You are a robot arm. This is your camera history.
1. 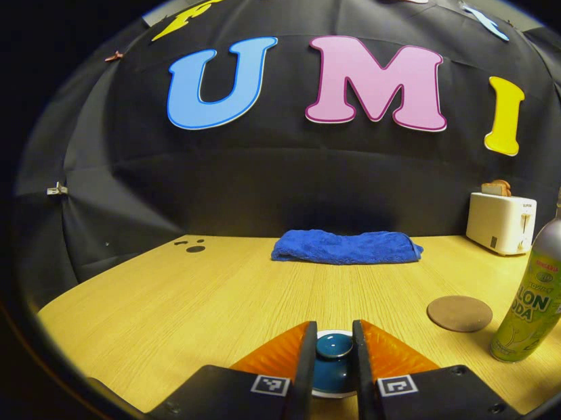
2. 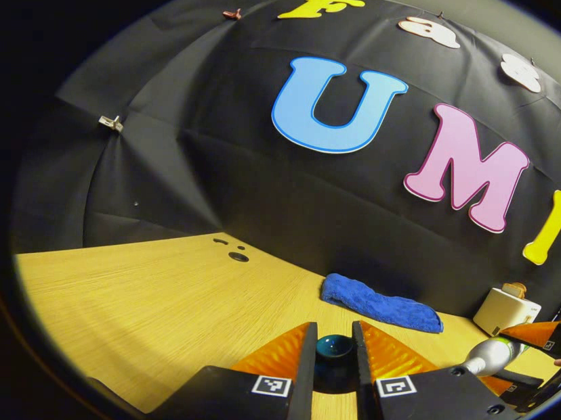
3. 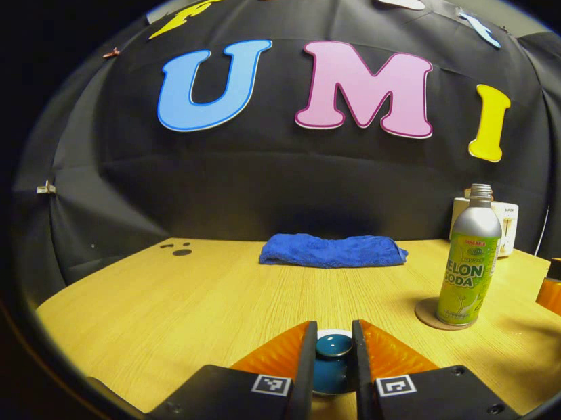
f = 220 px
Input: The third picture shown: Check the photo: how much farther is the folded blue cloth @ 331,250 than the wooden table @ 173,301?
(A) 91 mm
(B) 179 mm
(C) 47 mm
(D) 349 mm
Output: (B) 179 mm
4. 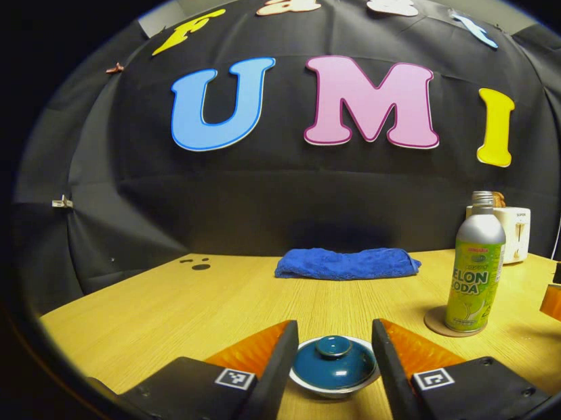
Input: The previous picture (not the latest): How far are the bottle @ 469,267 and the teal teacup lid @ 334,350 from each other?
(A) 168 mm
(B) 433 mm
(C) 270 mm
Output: (A) 168 mm
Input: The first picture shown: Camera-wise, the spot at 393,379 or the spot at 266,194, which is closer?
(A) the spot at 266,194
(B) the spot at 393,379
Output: (B) the spot at 393,379
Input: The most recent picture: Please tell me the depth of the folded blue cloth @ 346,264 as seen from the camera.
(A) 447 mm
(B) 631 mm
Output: (A) 447 mm
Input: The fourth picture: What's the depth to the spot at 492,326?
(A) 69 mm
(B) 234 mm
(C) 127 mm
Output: (C) 127 mm
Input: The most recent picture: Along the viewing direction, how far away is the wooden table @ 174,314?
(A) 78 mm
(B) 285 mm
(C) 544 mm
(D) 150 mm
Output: (B) 285 mm
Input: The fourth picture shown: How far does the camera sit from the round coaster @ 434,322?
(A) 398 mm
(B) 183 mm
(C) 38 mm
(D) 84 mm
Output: (B) 183 mm
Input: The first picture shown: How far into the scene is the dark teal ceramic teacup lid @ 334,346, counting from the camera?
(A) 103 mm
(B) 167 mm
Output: (A) 103 mm
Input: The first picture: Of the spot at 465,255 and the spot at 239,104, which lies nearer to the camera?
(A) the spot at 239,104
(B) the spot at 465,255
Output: (B) the spot at 465,255
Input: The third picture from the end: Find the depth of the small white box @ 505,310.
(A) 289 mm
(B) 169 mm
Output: (A) 289 mm
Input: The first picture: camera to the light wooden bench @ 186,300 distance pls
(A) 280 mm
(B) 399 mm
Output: (A) 280 mm
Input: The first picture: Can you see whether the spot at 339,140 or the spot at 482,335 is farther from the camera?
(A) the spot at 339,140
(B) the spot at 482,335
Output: (A) the spot at 339,140
